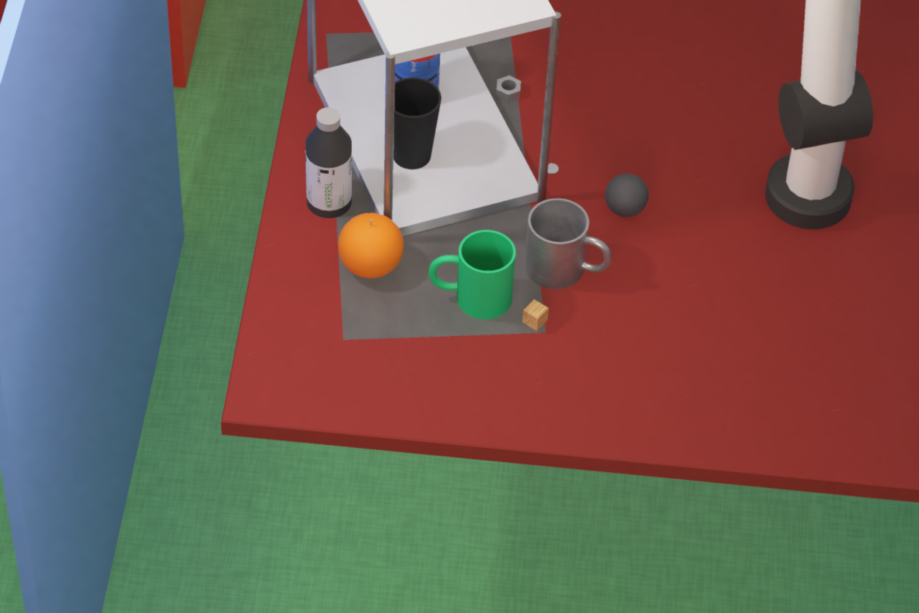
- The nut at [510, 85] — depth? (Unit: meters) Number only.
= 3.57
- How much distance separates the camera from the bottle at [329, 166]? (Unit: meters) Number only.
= 3.34
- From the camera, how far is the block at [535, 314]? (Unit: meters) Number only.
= 3.29
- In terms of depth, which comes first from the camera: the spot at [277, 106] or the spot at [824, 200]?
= spot at [824, 200]
